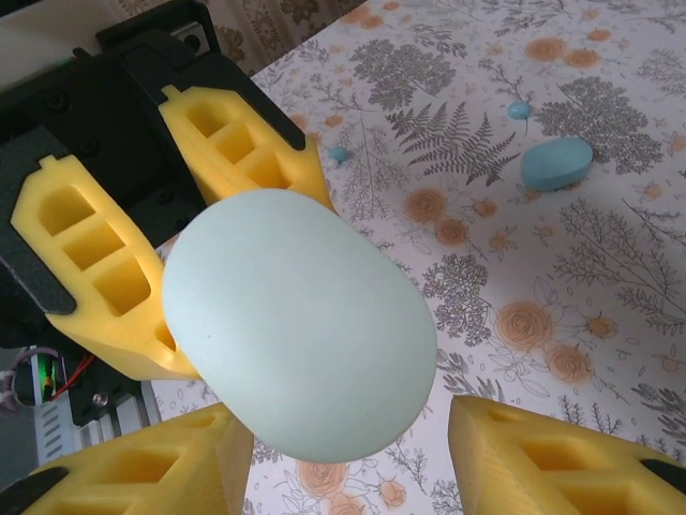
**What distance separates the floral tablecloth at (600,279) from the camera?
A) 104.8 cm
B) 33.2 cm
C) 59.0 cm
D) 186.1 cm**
B

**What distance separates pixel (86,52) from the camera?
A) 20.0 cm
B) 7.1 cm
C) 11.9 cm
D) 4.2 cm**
C

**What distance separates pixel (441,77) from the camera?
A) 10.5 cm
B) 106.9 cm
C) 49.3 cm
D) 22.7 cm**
C

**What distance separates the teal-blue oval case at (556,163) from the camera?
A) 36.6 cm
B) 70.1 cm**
A

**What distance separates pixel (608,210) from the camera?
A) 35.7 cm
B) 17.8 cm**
A

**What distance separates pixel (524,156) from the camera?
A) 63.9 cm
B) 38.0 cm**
B

